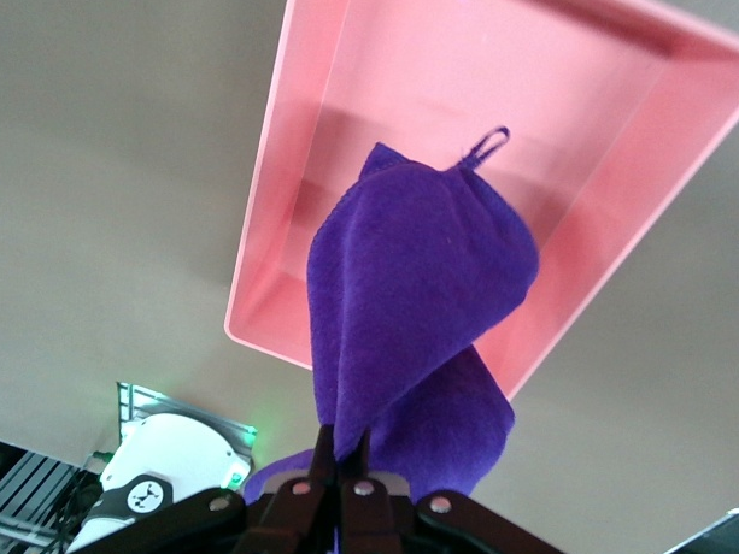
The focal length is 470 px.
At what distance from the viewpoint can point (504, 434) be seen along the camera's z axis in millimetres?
186

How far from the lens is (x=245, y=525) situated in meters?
0.11

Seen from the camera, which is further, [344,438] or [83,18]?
[83,18]

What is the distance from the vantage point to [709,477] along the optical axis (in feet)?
1.75

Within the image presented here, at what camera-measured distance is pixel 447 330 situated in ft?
0.56

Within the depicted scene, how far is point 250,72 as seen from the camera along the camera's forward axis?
369 mm

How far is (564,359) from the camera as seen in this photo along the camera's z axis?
1.550 feet

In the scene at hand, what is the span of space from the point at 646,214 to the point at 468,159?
0.446 feet

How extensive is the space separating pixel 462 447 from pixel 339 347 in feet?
0.20

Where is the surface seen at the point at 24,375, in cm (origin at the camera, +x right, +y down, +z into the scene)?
(-48.7, 13.9, 65.9)

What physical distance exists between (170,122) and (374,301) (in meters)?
0.33

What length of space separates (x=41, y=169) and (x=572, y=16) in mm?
482

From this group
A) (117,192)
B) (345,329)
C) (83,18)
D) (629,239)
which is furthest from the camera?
(117,192)

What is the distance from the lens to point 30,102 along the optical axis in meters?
0.42

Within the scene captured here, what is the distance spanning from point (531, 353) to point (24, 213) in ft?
1.71

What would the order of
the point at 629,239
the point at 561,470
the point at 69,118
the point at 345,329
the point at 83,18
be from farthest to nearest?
the point at 561,470 > the point at 69,118 > the point at 83,18 > the point at 629,239 > the point at 345,329

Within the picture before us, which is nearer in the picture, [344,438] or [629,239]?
[344,438]

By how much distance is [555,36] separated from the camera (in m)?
0.32

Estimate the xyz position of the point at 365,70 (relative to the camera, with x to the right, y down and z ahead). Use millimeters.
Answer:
(-3, -154, 350)

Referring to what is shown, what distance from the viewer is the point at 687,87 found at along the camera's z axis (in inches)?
11.28

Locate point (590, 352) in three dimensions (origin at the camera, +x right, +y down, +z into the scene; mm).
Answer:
(222, 76, 462)

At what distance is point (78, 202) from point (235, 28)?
25.2cm

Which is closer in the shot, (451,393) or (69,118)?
(451,393)
